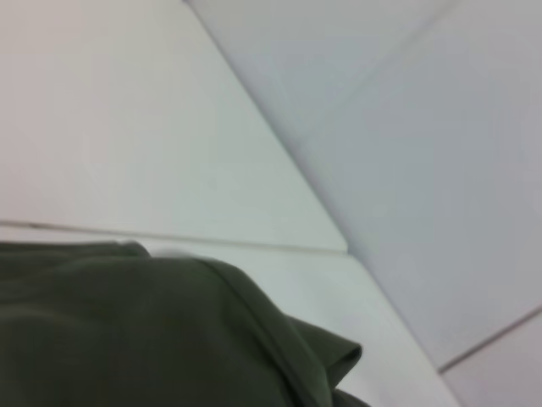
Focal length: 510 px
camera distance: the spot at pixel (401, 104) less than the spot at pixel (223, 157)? No.
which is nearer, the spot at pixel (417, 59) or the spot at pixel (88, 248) The spot at pixel (88, 248).
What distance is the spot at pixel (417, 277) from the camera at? 68.1 centimetres.
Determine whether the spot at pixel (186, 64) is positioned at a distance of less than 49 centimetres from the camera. No.
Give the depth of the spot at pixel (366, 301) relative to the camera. 64.0 centimetres.
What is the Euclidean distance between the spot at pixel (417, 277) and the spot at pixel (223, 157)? 30.0 centimetres.
